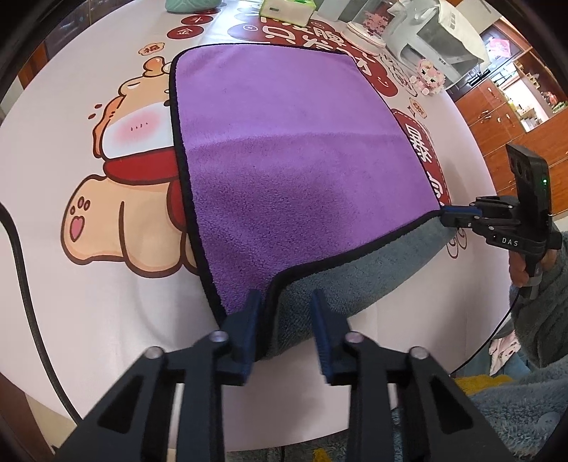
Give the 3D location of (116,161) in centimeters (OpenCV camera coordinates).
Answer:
(-13.1, -6.2, 12.7)

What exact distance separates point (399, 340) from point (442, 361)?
10.7 cm

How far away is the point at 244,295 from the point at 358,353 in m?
0.085

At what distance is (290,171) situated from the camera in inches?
6.65

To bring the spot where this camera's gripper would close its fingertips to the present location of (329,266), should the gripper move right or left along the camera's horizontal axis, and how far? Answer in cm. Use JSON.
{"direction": "right", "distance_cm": 3.3}

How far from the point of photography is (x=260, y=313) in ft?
0.340

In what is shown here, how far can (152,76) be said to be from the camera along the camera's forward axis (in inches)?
6.01

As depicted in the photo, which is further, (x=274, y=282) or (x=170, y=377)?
(x=274, y=282)

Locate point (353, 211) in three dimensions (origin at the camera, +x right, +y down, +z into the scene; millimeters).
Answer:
(60, -25, 180)

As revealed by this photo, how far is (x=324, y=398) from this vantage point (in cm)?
13.7

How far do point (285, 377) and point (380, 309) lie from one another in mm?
99

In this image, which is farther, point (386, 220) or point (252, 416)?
point (386, 220)

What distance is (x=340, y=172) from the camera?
0.612 feet

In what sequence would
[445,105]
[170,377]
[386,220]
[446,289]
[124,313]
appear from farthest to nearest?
[445,105], [446,289], [386,220], [124,313], [170,377]

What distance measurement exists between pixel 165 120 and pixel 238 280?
0.148 m

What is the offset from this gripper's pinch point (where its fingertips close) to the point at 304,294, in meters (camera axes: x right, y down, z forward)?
(0.014, -0.002, 0.003)

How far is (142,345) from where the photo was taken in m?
0.108

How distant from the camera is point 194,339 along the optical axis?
4.77 inches

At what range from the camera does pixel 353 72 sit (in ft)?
0.845

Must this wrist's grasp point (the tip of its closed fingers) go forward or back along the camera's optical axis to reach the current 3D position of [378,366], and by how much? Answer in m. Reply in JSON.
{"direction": "back", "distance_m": 0.072}

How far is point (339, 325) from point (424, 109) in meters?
0.491

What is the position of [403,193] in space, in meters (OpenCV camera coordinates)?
(0.134, -0.052, 0.212)

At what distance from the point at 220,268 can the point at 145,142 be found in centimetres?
12.1

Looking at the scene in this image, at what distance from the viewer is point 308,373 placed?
139 mm

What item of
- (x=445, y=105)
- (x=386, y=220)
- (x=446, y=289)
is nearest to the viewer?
(x=386, y=220)

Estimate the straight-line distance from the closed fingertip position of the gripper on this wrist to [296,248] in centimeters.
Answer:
3.9

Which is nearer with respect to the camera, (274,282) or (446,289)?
(274,282)
